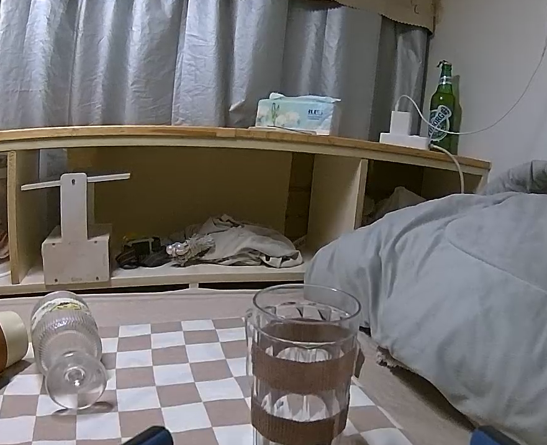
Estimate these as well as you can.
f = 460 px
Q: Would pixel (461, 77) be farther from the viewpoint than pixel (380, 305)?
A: yep
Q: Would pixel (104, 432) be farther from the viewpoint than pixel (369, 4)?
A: nope
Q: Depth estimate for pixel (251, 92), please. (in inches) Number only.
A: 46.2
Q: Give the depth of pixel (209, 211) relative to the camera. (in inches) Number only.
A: 44.1
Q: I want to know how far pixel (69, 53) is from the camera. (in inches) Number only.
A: 40.2
